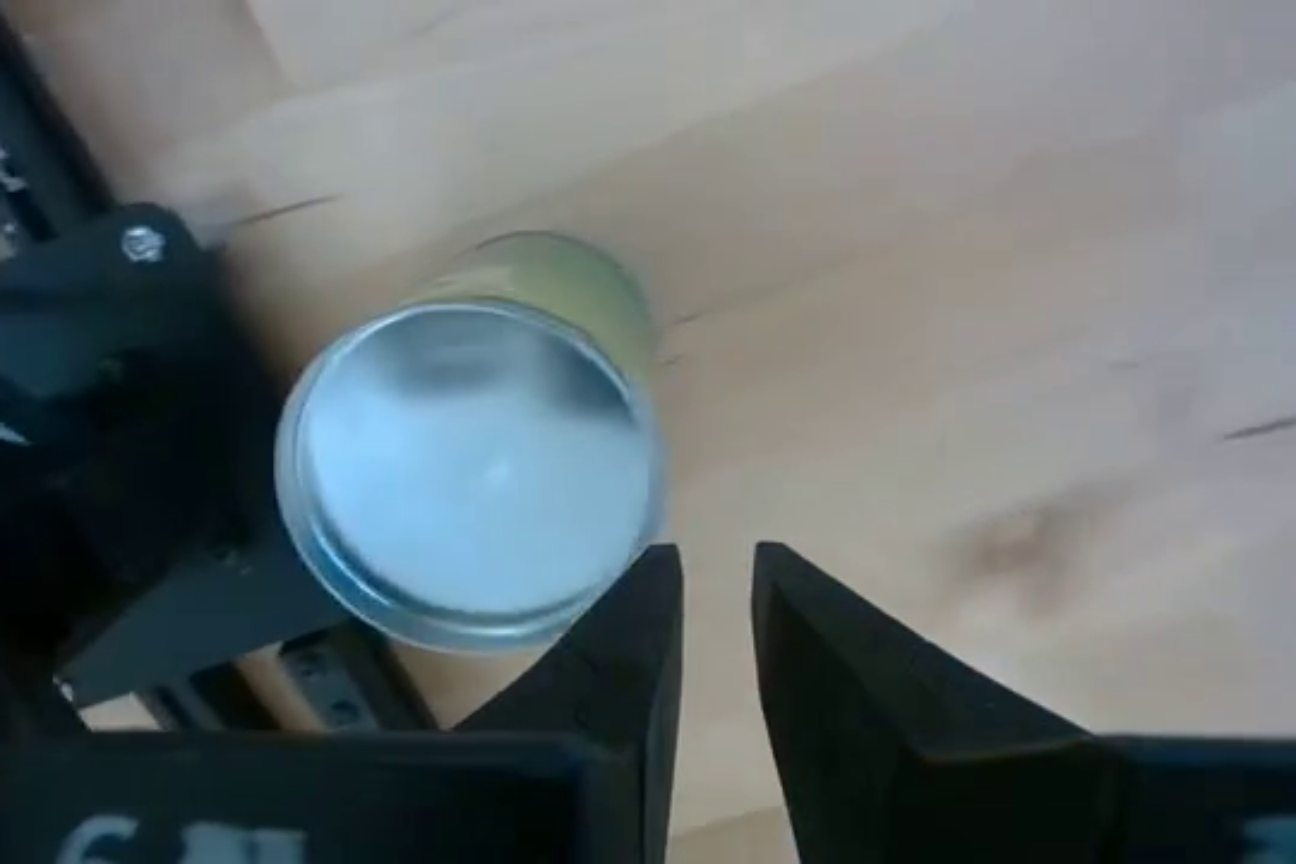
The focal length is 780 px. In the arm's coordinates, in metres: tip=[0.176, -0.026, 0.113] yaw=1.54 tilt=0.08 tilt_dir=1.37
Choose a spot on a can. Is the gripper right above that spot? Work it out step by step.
Can: pixel (471, 454)
Spot straight below the gripper: (679, 487)
Offset right in the image: about -0.035 m
Offset up in the image: about 0.008 m
Image right, in the arm's axes = (cos(yaw), sin(yaw)) = (cos(1.54), sin(1.54)) = (0.031, 1.000)
Image up, in the arm's axes = (-sin(yaw), cos(yaw)) = (-1.000, 0.031)
Move = offset right * image right + offset up * image up = -0.035 * (0.031, 1.000) + 0.008 * (-1.000, 0.031) = (-0.009, -0.035) m
Goal = tip + move = (0.176, -0.026) + (-0.009, -0.035) = (0.167, -0.061) m
Length of the move = sqrt((-0.009)^2 + (-0.035)^2) = 0.036 m
Lined up (within 0.02 m)? 0.036 >= 0.02, so no
